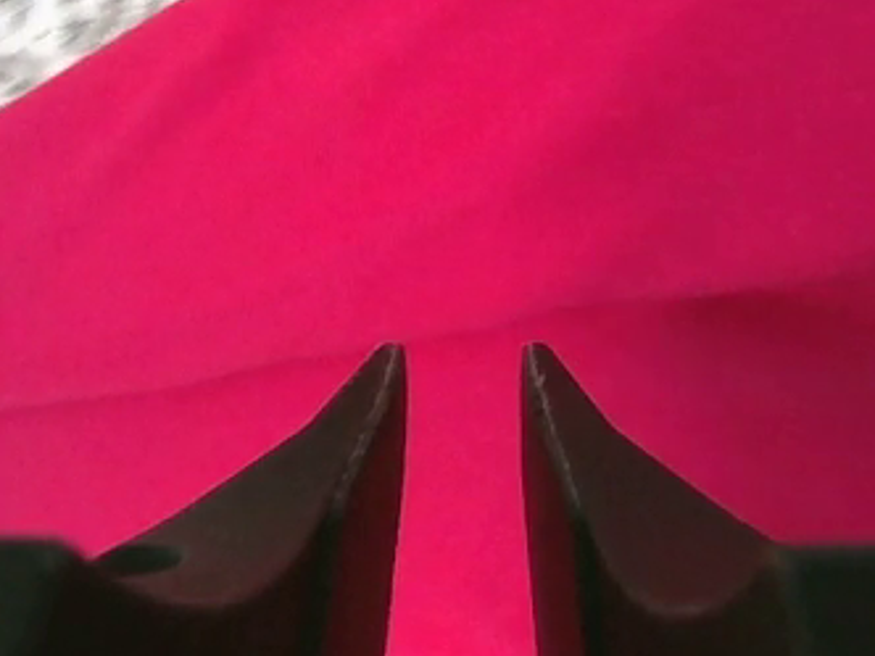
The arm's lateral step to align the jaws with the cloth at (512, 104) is 10 millimeters right.
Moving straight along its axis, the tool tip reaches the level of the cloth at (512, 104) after 74 millimeters.
